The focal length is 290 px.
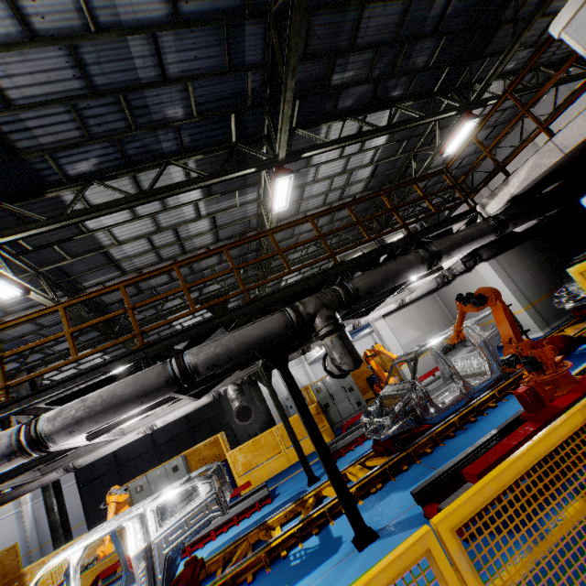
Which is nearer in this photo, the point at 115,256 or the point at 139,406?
the point at 139,406

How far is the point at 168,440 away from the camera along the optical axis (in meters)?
16.6

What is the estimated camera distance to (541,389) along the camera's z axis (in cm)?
463

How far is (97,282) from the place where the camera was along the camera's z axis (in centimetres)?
1106

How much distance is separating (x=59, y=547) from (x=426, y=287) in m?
15.9

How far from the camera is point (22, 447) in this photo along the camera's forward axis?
381cm

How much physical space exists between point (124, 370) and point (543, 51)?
8968mm

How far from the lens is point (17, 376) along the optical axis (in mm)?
11898

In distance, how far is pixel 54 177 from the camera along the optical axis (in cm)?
688

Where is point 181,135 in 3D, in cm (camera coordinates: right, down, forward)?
(-283, -402, 746)

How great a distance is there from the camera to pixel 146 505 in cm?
525

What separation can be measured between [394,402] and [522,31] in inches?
435

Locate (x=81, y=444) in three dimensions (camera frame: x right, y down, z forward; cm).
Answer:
(-419, 301, 581)

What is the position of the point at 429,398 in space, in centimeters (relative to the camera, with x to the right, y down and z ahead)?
(299, 231, 640)

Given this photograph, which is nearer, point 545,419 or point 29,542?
point 545,419

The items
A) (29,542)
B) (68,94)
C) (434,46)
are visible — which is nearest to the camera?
(68,94)

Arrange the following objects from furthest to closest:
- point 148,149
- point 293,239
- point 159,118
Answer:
point 293,239, point 148,149, point 159,118

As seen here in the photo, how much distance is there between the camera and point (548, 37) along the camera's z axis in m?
4.96

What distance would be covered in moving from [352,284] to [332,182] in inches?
335

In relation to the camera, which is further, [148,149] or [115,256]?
[115,256]

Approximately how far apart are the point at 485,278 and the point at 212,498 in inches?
468

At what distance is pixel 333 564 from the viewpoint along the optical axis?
14.0ft

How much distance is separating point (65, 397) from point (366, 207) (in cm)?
1538
